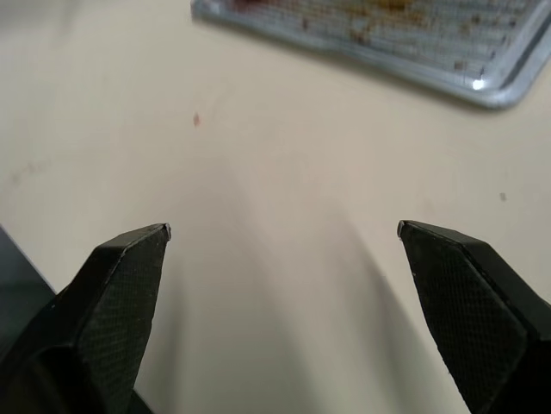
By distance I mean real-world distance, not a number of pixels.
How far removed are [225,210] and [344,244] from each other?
55 mm

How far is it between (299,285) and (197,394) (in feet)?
0.168

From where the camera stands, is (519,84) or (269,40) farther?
(269,40)

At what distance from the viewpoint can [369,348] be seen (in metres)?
0.116

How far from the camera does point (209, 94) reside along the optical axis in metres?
0.201

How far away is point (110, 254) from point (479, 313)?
0.075 m

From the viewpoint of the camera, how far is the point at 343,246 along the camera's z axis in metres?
0.135

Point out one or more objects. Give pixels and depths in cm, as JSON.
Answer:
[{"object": "tray", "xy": [482, 86], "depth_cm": 16.5}]

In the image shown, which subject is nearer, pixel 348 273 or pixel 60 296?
pixel 60 296

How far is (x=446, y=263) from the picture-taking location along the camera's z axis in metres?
0.077

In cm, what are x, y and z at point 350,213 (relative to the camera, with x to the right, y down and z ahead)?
(3.3, 0.3, 14.1)

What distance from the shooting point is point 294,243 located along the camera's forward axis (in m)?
0.139

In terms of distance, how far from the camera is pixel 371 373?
0.367 ft

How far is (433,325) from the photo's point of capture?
82 mm

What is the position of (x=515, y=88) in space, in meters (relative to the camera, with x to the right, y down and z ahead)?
(0.117, -0.056, 0.161)

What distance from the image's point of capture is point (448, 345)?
0.075m

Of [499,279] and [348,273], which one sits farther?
[348,273]

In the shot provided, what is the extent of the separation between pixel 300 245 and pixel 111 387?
0.288 feet
